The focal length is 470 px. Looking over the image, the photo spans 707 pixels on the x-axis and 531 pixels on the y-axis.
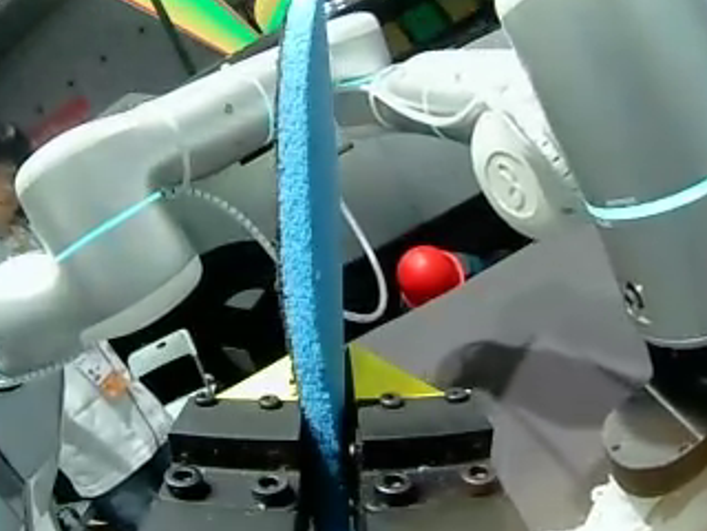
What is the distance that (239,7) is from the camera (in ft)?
20.941

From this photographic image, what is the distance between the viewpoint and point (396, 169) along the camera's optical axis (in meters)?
2.537

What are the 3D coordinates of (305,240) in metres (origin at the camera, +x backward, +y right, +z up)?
(-0.091, -0.009, 0.005)

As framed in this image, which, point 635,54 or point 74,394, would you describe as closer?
point 635,54

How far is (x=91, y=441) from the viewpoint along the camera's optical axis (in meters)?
0.927

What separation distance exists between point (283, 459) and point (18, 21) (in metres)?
7.544

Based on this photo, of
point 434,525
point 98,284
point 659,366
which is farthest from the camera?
point 98,284

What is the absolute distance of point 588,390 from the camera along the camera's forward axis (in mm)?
536

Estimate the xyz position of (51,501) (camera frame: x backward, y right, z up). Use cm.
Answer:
(-49.0, -39.8, -34.8)

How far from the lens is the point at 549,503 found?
0.423 metres

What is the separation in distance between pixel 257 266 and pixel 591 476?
101.98 inches

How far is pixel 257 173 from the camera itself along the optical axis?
8.367 ft

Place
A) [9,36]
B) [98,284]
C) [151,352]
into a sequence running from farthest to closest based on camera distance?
[9,36], [151,352], [98,284]

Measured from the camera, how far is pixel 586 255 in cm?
81.9

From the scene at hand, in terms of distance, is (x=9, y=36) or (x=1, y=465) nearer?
(x=1, y=465)

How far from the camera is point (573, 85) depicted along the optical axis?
0.166 m

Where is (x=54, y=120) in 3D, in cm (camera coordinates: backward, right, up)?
(-593.3, -465.2, 207.1)

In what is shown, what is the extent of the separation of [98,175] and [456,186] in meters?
2.386

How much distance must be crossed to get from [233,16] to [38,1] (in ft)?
9.991

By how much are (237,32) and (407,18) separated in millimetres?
4970

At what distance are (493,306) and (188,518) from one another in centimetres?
85.6

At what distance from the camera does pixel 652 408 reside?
22.2cm

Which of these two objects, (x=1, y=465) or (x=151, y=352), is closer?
(x=1, y=465)
